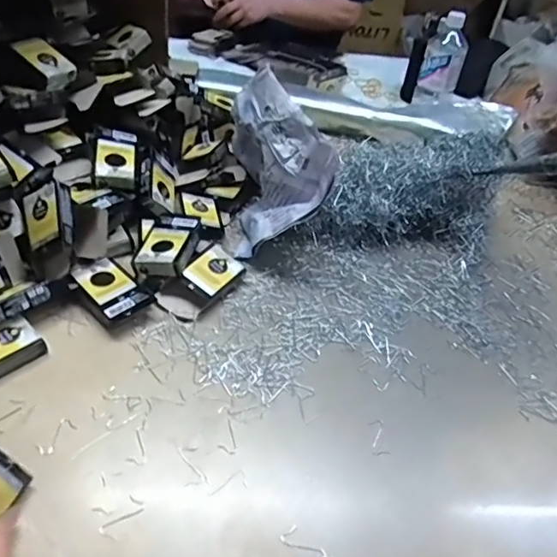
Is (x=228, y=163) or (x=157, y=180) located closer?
(x=157, y=180)

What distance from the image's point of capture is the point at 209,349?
526 millimetres

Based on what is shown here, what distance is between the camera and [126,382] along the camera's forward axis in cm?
48.8

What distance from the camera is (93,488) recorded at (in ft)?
1.352

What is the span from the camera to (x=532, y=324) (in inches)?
23.76

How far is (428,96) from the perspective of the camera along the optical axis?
0.992 m

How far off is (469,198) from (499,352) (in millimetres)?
225

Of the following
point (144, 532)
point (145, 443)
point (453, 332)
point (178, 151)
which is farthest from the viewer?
point (178, 151)

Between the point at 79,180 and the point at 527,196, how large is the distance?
0.682 meters

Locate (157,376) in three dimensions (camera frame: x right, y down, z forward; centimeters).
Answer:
(-11.8, 9.6, 49.7)

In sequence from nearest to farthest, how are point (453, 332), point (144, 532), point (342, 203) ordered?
point (144, 532), point (453, 332), point (342, 203)

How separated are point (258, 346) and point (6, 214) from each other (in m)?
0.305

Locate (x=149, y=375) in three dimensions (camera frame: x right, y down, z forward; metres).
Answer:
(-0.126, 0.094, 0.496)

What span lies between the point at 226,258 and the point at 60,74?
0.299 m

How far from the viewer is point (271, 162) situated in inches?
24.89

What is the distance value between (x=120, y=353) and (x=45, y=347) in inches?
2.75

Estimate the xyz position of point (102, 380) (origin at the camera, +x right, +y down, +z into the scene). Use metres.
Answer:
(-0.168, 0.097, 0.487)

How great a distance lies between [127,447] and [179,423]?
48 mm

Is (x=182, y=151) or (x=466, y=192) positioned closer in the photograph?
(x=466, y=192)

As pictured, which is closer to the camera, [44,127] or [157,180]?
[44,127]

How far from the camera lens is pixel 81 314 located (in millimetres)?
543

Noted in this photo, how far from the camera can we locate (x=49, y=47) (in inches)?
24.30

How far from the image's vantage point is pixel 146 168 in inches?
25.99
